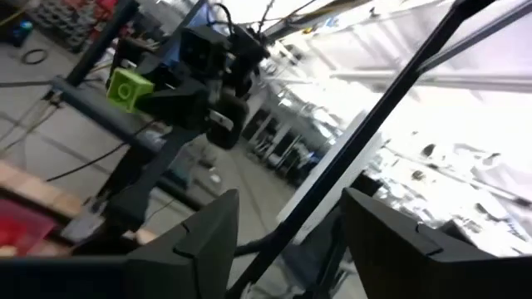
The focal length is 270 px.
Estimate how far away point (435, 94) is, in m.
3.732
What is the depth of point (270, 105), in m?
5.171
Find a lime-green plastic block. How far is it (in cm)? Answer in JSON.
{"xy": [130, 86], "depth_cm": 24.4}
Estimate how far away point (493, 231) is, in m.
3.753
